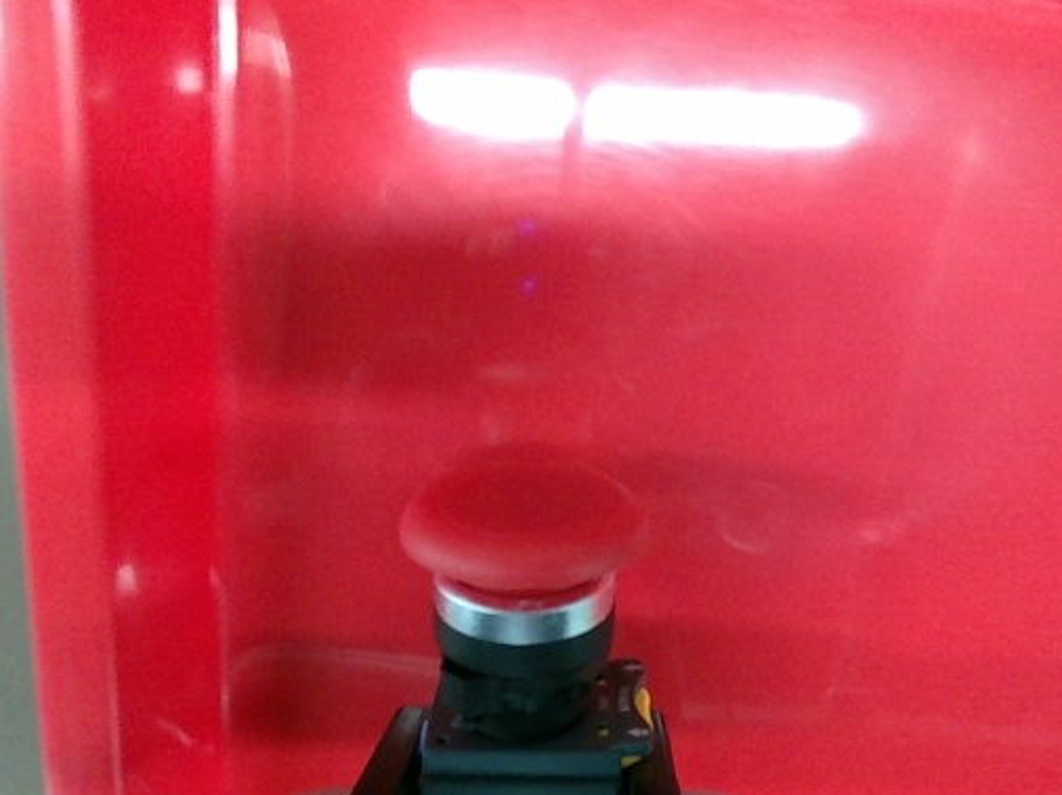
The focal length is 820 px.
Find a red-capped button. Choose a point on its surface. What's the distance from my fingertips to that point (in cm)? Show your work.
Where the fingertips would meet: at (526, 754), depth ≈ 16.4 cm
Red-capped button: at (525, 517), depth ≈ 12.5 cm
Ahead = object depth - fingertip depth = 12.5 - 16.4 = -3.9 cm
Right of the fingertips ≈ 0.2 cm
Down from the fingertips ≈ -5.2 cm
Distance = √(ahead² + right² + down²) = √((-3.9)² + 0.2² + (-5.2)²) = 6.5 cm
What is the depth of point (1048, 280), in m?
0.163
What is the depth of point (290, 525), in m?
0.170
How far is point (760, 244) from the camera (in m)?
0.159
